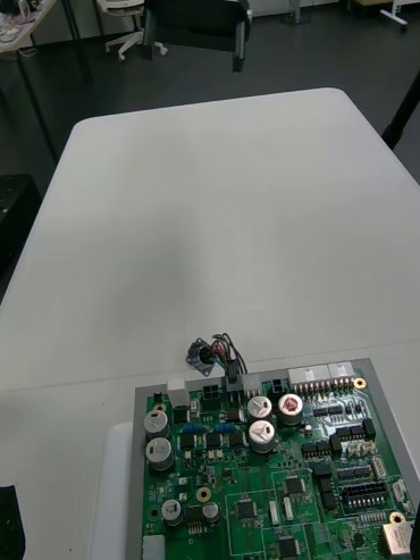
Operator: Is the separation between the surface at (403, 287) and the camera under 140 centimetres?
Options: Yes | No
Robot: Yes
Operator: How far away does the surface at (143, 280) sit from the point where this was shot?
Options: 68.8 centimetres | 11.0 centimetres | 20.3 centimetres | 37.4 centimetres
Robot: 68.8 centimetres
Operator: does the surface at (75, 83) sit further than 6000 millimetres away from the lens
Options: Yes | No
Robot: No
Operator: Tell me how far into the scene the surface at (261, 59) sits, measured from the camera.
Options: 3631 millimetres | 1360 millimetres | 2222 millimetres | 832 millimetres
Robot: 3631 millimetres
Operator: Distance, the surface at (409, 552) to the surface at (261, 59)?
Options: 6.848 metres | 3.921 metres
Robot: 3.921 metres
